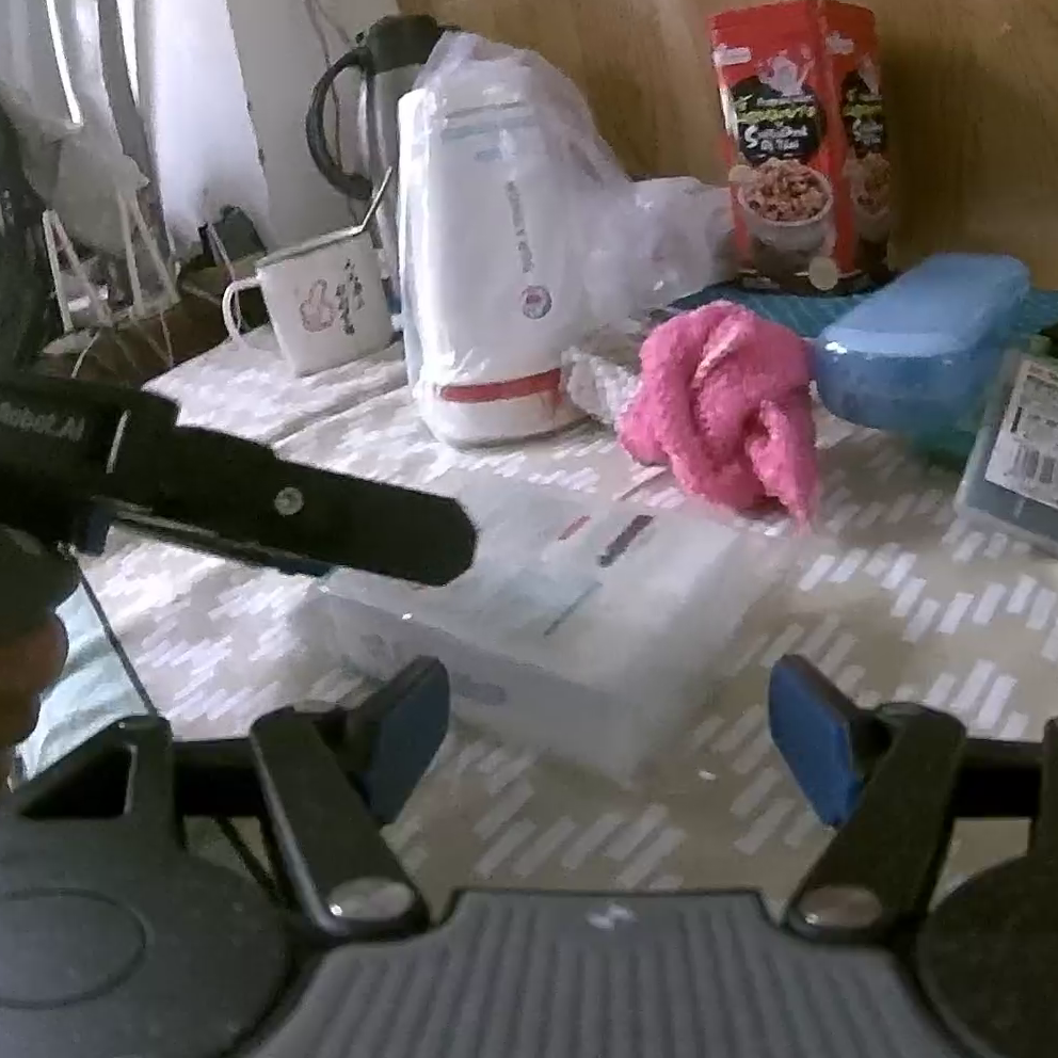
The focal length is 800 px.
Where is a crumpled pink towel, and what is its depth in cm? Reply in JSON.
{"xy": [722, 406], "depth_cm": 22.5}
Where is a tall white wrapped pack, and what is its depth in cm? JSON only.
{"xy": [487, 268], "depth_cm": 30.5}
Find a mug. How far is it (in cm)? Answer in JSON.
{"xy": [317, 310], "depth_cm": 49.3}
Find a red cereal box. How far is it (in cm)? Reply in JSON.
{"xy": [797, 140], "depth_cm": 43.2}
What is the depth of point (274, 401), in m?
0.465
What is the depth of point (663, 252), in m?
0.346
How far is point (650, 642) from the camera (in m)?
0.151
